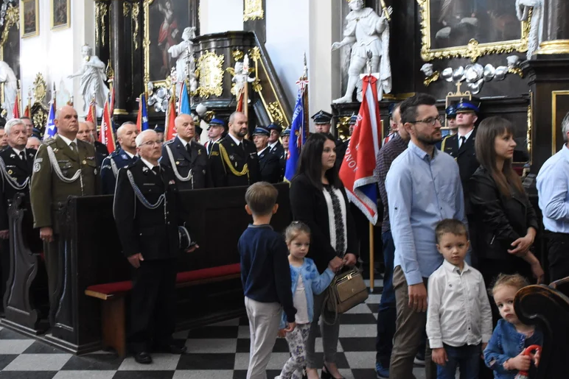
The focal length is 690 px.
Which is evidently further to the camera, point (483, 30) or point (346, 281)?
point (483, 30)

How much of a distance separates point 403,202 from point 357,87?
6.06 metres

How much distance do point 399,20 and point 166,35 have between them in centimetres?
555

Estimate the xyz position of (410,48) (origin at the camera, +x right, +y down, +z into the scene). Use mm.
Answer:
(1670, -1874, 9216)

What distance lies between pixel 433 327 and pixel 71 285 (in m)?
2.92

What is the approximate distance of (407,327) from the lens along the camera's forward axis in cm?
341

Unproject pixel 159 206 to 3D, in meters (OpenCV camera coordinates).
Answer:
(-0.88, 0.12, 4.86)

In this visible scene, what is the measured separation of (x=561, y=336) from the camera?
256 centimetres

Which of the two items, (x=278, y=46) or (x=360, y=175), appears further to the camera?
(x=278, y=46)

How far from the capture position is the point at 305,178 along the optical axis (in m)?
4.04

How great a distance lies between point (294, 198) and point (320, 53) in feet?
20.0

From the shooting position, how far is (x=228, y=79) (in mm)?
9953

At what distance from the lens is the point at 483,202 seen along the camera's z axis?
3.81m

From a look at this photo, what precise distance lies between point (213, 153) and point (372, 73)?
9.18 feet

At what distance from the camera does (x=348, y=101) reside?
916 centimetres

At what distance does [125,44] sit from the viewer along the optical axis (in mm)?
13879

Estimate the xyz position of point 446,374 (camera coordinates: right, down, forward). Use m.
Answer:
(0.75, 0.86, 3.27)

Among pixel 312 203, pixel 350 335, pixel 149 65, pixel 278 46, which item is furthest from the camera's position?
pixel 149 65

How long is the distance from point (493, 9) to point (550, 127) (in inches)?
123

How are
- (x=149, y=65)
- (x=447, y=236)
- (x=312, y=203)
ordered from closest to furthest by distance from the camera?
1. (x=447, y=236)
2. (x=312, y=203)
3. (x=149, y=65)

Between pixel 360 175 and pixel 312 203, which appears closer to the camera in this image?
pixel 312 203

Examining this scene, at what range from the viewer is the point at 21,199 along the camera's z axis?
5571 mm

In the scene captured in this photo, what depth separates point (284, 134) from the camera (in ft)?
31.2
